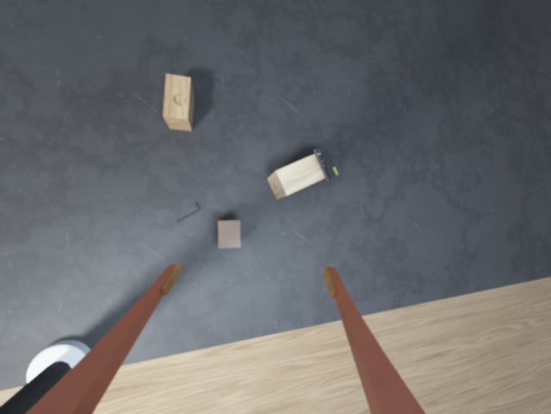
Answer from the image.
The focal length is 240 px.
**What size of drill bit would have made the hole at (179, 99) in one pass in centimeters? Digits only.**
2.1

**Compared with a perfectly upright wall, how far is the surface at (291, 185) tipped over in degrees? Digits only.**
90

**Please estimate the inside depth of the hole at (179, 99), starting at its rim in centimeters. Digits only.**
0.5

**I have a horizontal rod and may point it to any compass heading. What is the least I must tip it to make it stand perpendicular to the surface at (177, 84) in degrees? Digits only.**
90

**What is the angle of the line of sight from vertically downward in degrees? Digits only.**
13

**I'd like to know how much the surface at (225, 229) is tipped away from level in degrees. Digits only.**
0

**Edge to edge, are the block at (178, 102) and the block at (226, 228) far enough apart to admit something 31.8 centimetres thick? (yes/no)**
no

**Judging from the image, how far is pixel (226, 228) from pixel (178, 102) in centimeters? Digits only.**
24.8

